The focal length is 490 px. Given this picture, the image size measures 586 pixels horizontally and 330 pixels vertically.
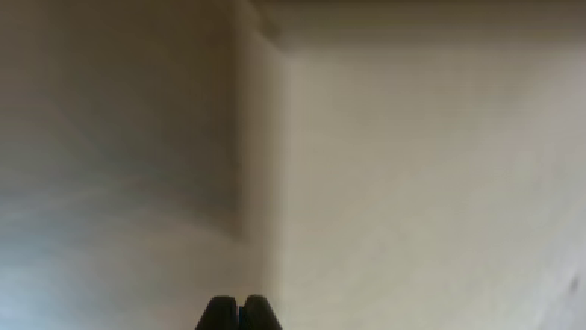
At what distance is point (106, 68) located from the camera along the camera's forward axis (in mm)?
229

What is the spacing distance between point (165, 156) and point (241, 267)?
0.080 meters

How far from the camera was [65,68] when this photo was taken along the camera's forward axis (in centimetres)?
22.5

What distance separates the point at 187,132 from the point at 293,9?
8.0 cm

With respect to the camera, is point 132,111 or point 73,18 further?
point 132,111

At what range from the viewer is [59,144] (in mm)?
239

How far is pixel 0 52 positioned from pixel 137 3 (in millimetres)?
69

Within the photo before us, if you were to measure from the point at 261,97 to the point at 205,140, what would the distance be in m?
0.036

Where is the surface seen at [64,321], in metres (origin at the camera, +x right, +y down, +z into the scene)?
(-0.134, 0.092, 0.279)

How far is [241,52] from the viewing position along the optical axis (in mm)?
237

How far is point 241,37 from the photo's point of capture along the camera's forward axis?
23.5cm

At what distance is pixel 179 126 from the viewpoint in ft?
0.808

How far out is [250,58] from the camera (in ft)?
0.785

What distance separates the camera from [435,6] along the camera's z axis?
0.246m

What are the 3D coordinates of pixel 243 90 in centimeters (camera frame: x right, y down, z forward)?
(-2.5, -3.8, 24.5)

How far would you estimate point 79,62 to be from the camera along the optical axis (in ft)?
0.739

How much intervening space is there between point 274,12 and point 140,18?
0.209 ft

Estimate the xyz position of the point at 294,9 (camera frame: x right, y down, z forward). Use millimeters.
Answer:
(0, -74, 234)
